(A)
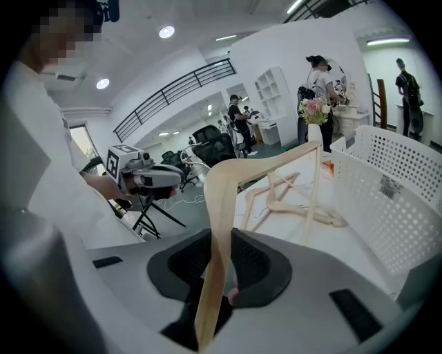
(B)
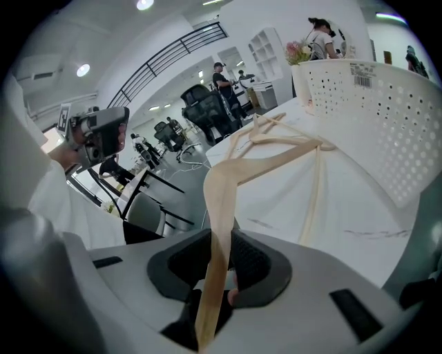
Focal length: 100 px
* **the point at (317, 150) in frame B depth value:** 0.2 m
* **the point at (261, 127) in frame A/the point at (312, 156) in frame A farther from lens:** the point at (261, 127) in frame A
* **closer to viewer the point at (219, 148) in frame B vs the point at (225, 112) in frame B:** the point at (219, 148) in frame B
